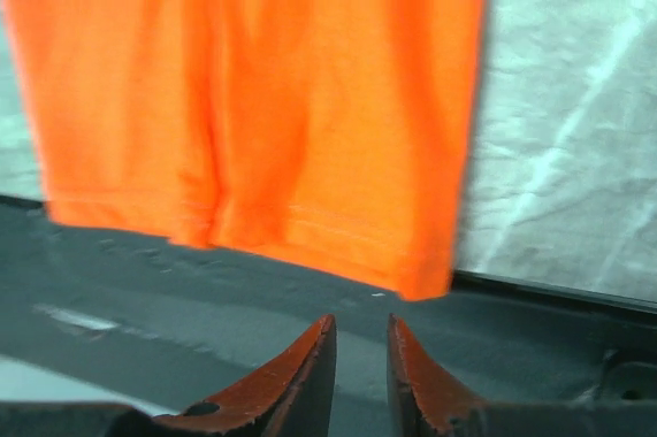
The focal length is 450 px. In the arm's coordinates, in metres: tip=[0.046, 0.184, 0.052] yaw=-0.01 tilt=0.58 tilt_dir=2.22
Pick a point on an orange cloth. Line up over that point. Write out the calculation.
Orange cloth: pixel (293, 131)
Spot straight below the gripper: (393, 290)
Error right in the picture ≈ -0.044 m
Error up in the picture ≈ 0.057 m
Picture right, in the arm's axes = (cos(yaw), sin(yaw)) = (cos(-0.01), sin(-0.01)) = (1.000, -0.010)
Picture up, in the arm's axes = (-sin(yaw), cos(yaw)) = (0.010, 1.000)
Move = error right × picture right + error up × picture up = -0.044 × (1.000, -0.010) + 0.057 × (0.010, 1.000) = (-0.043, 0.057) m
New position = tip + move = (0.046, 0.184) + (-0.043, 0.057) = (0.003, 0.241) m
Length of the move = √((-0.043)² + 0.057²) = 0.071 m
Lined up already (within 0.02 m)? 0.071 ≥ 0.02, so no
